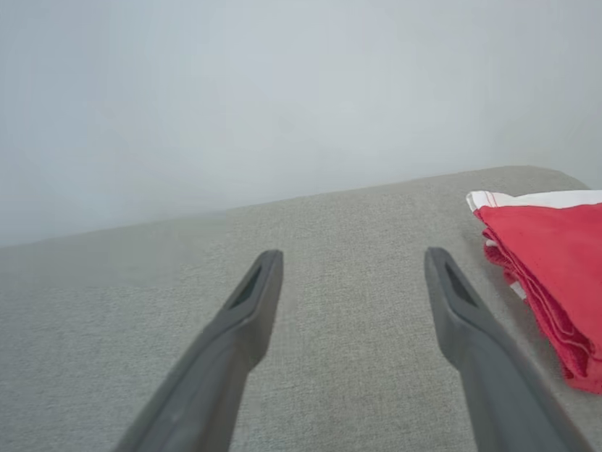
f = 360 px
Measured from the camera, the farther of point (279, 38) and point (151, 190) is point (151, 190).
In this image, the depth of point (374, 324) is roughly 24 centimetres.
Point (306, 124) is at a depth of 55 centimetres.
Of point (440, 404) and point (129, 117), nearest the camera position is point (440, 404).
